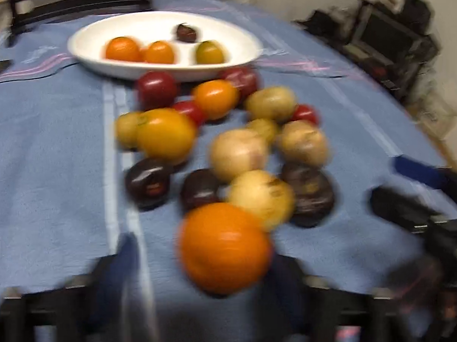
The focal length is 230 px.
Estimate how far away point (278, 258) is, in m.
0.096
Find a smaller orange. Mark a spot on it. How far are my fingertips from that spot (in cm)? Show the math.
Where the fingertips would meet: at (196, 236), depth ≈ 13.1 cm
Smaller orange: at (216, 97), depth ≈ 18.4 cm
Forward = object depth - fingertip depth = 18.4 - 13.1 = 5.3 cm
Right of the fingertips ≈ 1.7 cm
Down from the fingertips ≈ -9.9 cm
Total distance = √(forward² + right² + down²) = √(5.3² + 1.7² + (-9.9)²) = 11.4 cm
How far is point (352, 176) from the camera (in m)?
0.178
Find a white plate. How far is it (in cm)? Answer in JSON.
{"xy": [241, 46], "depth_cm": 29.8}
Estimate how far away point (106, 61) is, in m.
0.189
